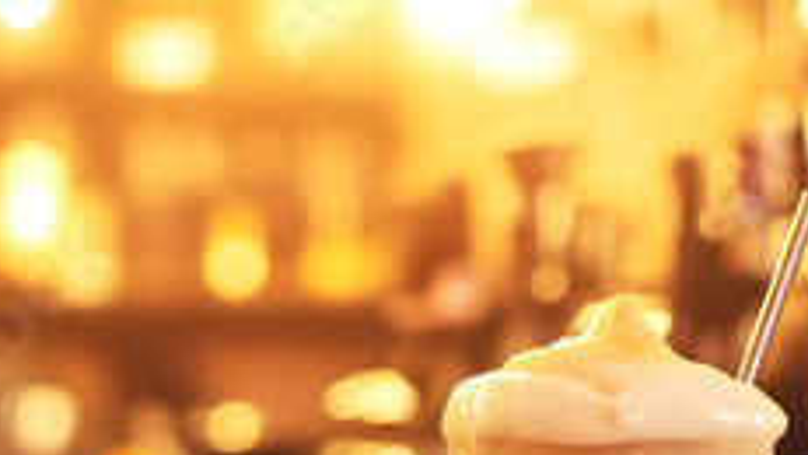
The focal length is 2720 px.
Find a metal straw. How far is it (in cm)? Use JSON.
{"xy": [778, 288], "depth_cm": 71.0}
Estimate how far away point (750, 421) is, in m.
0.673
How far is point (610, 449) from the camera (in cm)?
66.6
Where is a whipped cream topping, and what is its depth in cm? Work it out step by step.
Location: (610, 393)
Edges: (452, 393), (785, 414)
Span in pixels = √((785 - 452)² + (414 - 393)²) = 334 px
Real span ≈ 8.2 cm
Depth = focal length · real span / span in pixels = 2720 · 8.2 / 334 = 66.8 cm
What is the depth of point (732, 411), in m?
0.669
